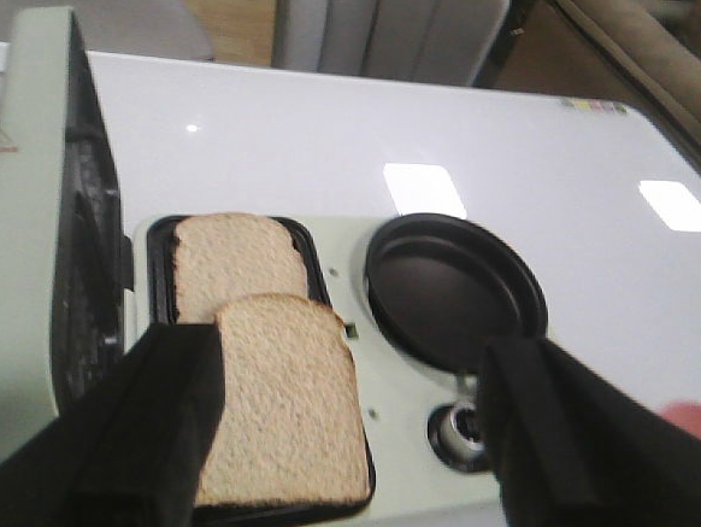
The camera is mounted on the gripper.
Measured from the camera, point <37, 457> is 8 cm away.
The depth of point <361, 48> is 131 cm.
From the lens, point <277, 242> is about 48 cm away.
